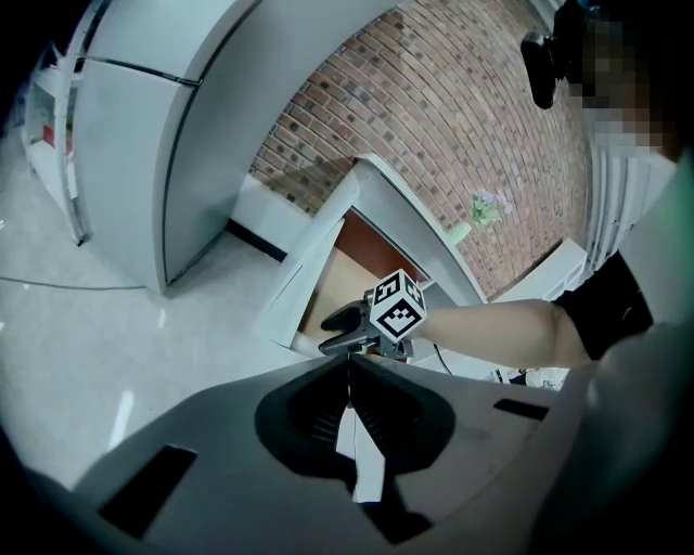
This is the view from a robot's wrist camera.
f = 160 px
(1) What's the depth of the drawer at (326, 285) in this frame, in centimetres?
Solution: 40.2 cm.
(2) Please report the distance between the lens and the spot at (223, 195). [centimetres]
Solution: 60.6 cm.
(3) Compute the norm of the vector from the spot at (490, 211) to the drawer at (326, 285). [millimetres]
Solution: 711 mm.
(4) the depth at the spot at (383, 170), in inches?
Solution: 8.8 in.
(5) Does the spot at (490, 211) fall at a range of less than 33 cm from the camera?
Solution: No.
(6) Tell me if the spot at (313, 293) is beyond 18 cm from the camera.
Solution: Yes.
